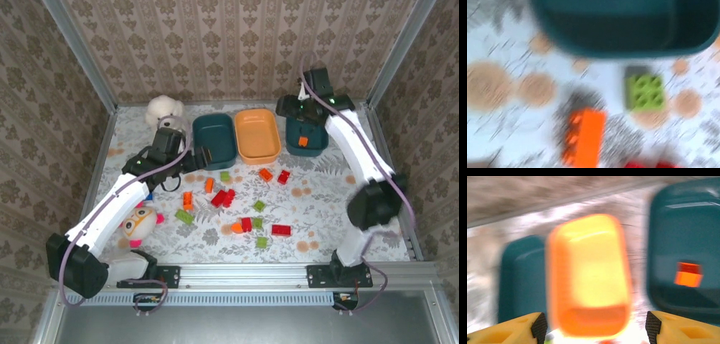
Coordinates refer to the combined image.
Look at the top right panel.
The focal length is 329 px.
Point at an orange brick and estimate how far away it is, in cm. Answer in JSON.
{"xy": [584, 139], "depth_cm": 25.3}
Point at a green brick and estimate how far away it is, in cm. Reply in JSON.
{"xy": [644, 90], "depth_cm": 29.3}
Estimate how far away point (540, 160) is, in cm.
26.8
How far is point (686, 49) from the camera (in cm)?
26.4
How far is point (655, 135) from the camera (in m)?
0.311
